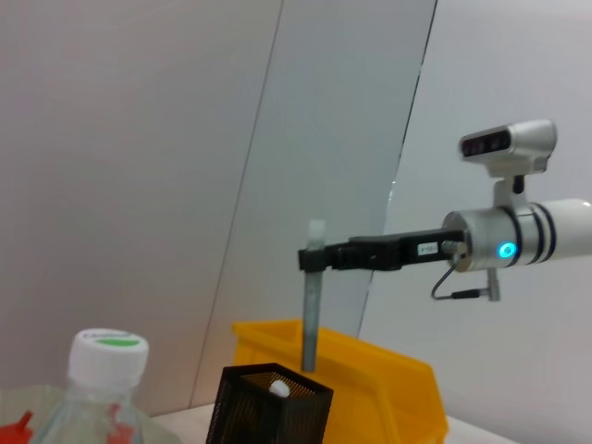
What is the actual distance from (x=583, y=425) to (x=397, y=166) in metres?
0.50

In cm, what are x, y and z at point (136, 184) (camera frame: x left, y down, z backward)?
(14.8, -3.9, -54.6)

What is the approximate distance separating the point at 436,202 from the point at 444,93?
0.623 feet

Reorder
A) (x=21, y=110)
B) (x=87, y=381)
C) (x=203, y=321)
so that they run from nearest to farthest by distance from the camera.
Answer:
(x=87, y=381)
(x=21, y=110)
(x=203, y=321)

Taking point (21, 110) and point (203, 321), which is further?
point (203, 321)

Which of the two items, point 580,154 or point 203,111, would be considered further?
point 580,154

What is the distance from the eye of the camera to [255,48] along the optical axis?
64.6 cm

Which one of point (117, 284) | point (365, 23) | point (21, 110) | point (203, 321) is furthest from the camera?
point (365, 23)

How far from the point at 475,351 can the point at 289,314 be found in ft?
1.07

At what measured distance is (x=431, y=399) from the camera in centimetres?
62.6

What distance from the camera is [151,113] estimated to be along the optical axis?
544mm

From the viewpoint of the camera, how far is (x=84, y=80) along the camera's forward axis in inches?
18.99

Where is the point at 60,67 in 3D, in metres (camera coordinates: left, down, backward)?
(0.186, -0.128, -0.463)

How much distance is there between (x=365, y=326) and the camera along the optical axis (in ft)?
3.33

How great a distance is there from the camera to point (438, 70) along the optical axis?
1.00 metres

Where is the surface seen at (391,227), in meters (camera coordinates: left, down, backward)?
(-0.182, 0.005, -1.008)

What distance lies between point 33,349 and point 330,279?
1.626 feet

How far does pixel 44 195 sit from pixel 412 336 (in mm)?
683

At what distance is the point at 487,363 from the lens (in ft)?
2.97

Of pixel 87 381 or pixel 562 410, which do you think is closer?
pixel 87 381

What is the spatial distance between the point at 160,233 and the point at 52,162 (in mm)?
141

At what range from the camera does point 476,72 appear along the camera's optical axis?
961mm

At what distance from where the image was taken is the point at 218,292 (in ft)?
2.22
